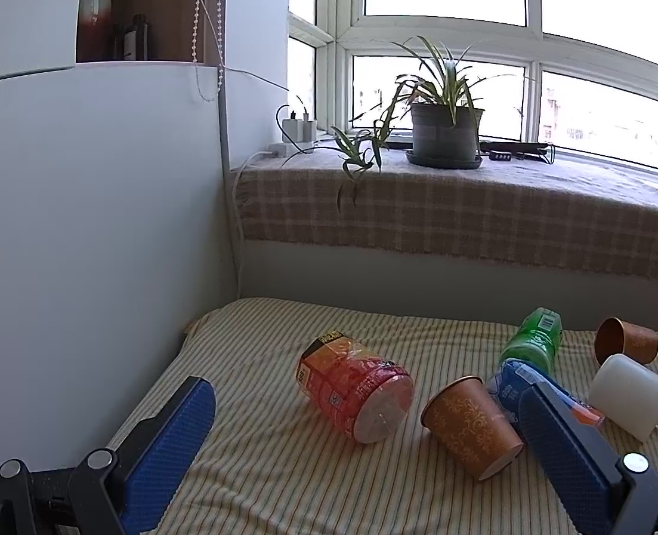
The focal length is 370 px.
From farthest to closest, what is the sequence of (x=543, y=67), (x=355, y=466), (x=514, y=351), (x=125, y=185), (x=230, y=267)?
(x=543, y=67), (x=230, y=267), (x=125, y=185), (x=514, y=351), (x=355, y=466)

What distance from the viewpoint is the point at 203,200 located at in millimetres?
586

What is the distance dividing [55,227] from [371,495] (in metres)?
0.411

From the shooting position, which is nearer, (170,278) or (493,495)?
(493,495)

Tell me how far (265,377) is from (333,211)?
11.96 inches

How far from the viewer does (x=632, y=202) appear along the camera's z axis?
0.457 m

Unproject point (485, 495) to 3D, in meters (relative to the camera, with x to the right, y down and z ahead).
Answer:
(0.132, 0.199, 0.255)

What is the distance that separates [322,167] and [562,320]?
0.505 meters

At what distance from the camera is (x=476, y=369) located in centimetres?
41.2

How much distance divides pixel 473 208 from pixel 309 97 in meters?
0.825

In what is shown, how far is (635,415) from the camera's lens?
0.254 metres

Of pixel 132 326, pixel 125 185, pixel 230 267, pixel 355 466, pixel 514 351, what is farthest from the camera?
pixel 230 267

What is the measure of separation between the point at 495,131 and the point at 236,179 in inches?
38.32

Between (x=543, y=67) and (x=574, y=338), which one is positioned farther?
(x=543, y=67)

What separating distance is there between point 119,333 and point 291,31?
2.849ft

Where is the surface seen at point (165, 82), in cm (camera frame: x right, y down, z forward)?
(-24.0, -26.5, 44.4)

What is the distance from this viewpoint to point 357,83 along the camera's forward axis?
1210 millimetres

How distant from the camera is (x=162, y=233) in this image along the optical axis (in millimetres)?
501

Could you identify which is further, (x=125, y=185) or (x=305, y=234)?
(x=305, y=234)

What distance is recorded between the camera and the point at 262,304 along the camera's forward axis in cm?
57.8

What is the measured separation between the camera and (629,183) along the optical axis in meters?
0.619

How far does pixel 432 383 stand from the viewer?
39.9cm

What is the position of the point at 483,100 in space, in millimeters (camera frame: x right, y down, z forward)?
(530, -597, 1118)
